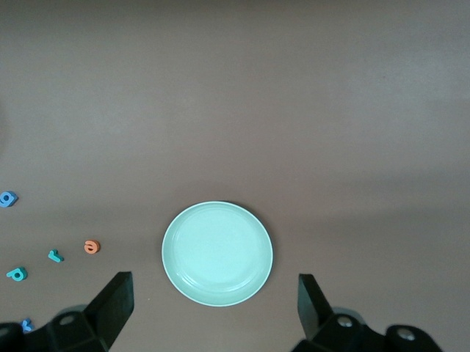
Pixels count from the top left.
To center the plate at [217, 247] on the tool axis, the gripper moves 0.021 m to the left and 0.111 m down.
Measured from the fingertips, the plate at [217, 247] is 0.368 m away.
